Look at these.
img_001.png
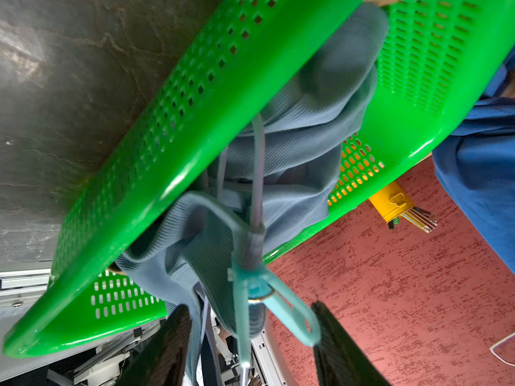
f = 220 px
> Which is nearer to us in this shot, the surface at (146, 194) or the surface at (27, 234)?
the surface at (146, 194)
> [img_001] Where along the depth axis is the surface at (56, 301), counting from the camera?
approximately 0.107 m
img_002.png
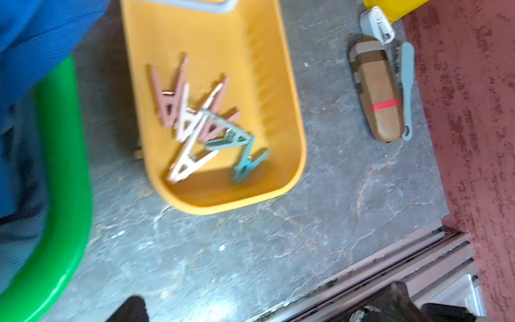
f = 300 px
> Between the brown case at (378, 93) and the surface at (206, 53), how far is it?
approximately 0.267 m
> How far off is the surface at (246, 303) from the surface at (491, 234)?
approximately 0.476 m
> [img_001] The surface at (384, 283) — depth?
approximately 0.761 m
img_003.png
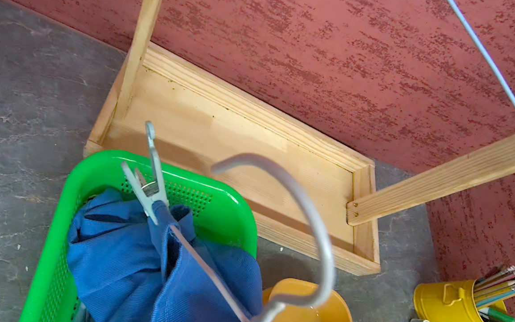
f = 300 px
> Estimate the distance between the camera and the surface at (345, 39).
approximately 0.545 m
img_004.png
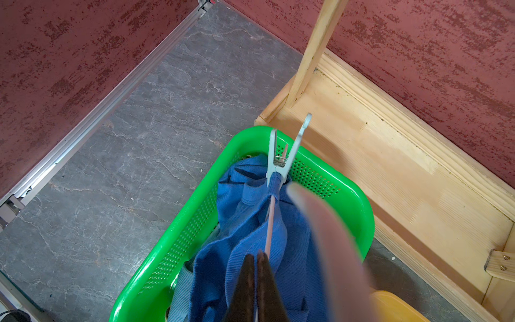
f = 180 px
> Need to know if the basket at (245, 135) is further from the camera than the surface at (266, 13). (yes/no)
no
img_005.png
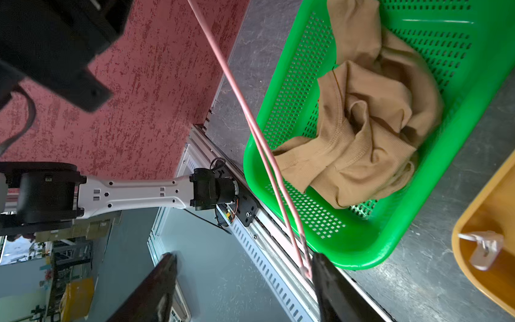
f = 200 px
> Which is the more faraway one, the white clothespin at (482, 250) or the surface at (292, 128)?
the surface at (292, 128)
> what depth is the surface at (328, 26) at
approximately 0.374 m
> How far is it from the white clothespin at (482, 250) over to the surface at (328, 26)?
approximately 0.361 m
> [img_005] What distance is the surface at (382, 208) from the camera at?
approximately 0.330 m
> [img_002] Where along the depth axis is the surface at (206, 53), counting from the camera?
approximately 0.345 m
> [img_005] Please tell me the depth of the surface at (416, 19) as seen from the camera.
approximately 0.315 m
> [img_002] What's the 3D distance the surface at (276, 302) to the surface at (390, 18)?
approximately 0.470 m
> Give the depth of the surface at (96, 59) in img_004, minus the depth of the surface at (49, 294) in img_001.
0.290 m
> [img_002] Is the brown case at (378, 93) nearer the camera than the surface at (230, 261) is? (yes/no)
no
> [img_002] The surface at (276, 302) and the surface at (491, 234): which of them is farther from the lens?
the surface at (491, 234)
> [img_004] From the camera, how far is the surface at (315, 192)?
approximately 0.361 m
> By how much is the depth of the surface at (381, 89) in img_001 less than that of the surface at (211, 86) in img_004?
0.198 m
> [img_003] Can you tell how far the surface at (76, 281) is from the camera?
approximately 0.308 m
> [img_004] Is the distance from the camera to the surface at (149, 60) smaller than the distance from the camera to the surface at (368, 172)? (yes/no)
no
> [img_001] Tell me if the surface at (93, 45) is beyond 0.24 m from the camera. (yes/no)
no
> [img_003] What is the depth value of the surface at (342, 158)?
approximately 0.723 m
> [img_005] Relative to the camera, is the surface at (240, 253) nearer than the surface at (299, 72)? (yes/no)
no
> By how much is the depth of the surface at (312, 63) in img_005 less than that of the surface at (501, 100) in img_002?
0.099 m
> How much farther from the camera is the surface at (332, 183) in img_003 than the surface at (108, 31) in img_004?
0.330 m
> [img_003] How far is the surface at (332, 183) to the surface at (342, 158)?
approximately 0.057 m
